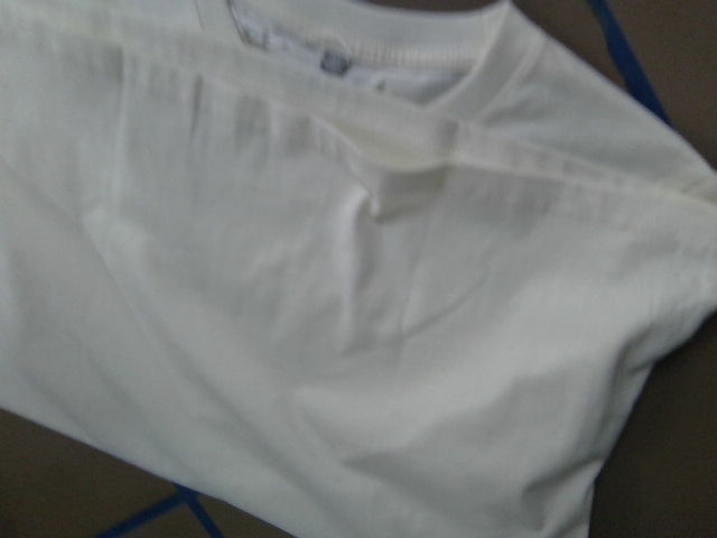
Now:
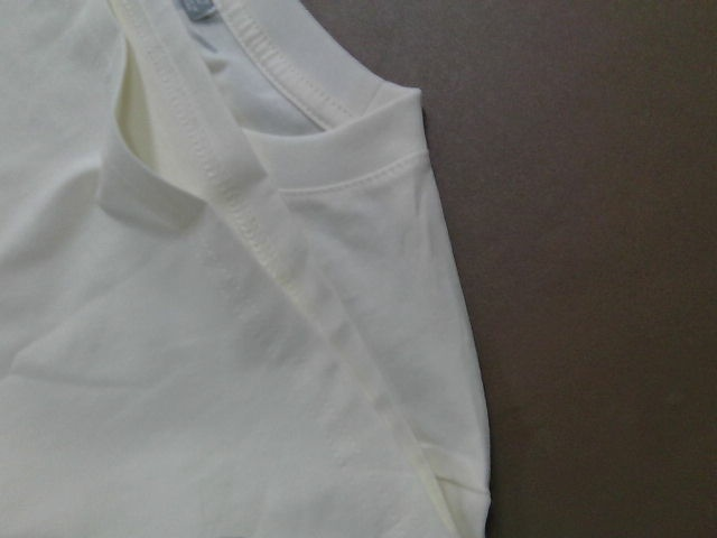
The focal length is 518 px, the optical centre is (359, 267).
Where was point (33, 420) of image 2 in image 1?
[69, 289]
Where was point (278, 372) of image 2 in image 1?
[197, 260]
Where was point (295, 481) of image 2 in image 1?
[213, 314]
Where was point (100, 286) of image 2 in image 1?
[92, 214]
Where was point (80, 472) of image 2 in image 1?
[100, 315]
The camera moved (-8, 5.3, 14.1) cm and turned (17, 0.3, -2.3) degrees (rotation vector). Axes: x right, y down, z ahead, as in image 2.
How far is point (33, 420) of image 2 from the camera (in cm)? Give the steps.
In image 1: (69, 289)
Lens distortion: small
With the camera's turn undone = (69, 289) rotated by (-17, -0.3, 2.3) degrees = (45, 437)
Parallax in y = 437 - 420 = 17 px
Pixels from centre = 437 - 267 = 170 px
Depth = (focal length * move down - pixels from centre * move ahead) / parallax = (518 * 5.3 - 170 * 14.1) / 17 = (2745.4 - 2397) / 17 = 348.4 / 17 = 20.5 cm
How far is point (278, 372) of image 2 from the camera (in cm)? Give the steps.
In image 1: (197, 260)
Lens distortion: small
With the camera's turn undone = (197, 260) rotated by (-17, -0.3, 2.3) degrees = (185, 411)
Parallax in x = 185 - 278 = -93 px
Pixels from centre = 185 - 359 = -174 px
Depth = (focal length * move right - pixels from centre * move ahead) / parallax = (518 * (-8) - (-174) * 14.1) / (-93) = (-4144 - (-2453.4)) / (-93) = -1690.6 / (-93) = 18.2 cm
